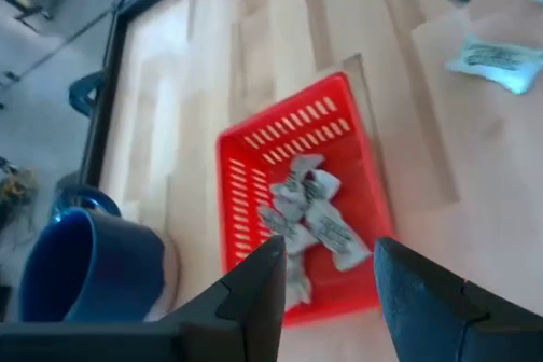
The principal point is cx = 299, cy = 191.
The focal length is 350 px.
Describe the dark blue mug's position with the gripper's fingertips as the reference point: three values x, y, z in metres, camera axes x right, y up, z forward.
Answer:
(-0.159, -0.044, 0.141)
